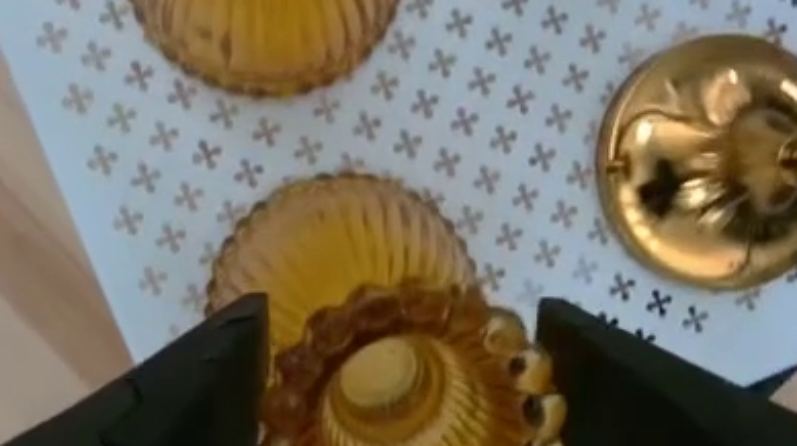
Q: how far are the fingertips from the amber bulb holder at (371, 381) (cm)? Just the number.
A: 1.2
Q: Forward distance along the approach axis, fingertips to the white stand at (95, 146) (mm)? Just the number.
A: 59
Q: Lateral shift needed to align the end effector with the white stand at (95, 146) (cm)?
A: left by 7.0
